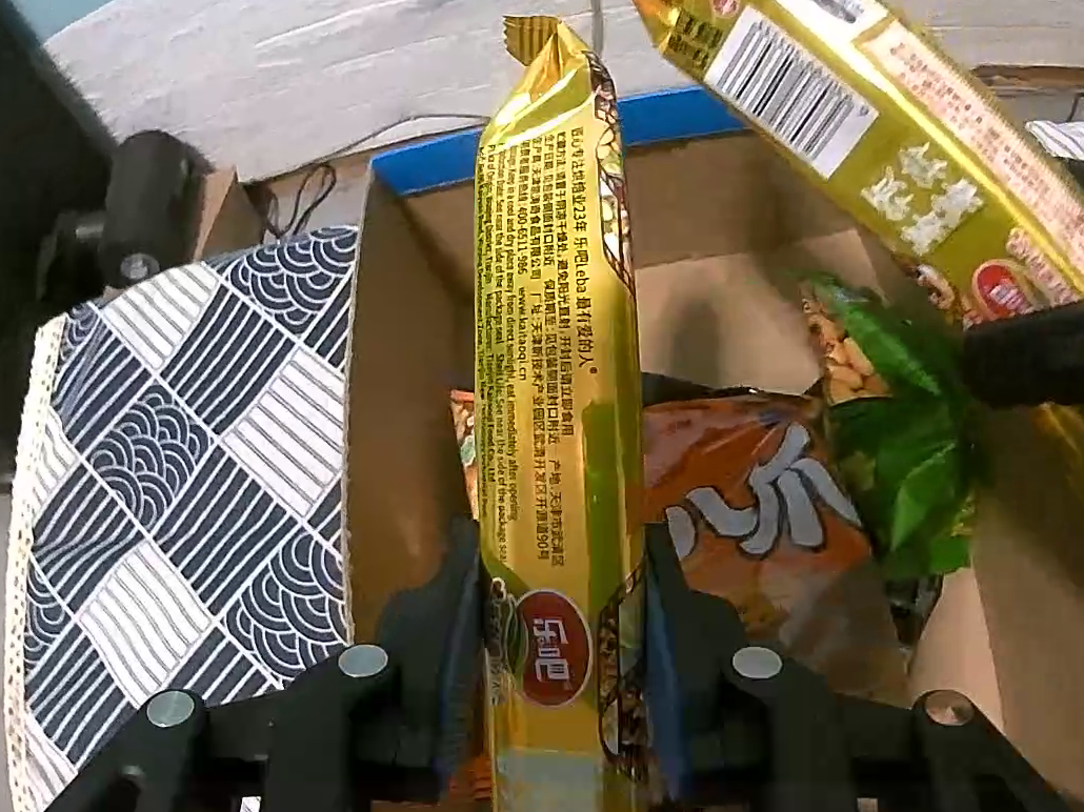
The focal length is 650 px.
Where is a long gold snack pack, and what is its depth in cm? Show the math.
Pixel: (559, 317)
Edges: (478, 525), (646, 520)
Span in the image = √((646 − 478)² + (525 − 520)²) = 168 px
Real span ≈ 2.8 cm
Depth = focal length × real span / span in the image = 650 × 2.8 / 168 = 10.8 cm
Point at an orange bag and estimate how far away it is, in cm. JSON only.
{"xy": [748, 506], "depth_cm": 19.6}
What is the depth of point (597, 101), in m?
0.115
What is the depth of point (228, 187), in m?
0.831
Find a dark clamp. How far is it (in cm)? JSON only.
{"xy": [138, 211], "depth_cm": 68.8}
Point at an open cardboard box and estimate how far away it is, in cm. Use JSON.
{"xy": [390, 422], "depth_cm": 21.8}
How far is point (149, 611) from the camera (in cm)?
28.6
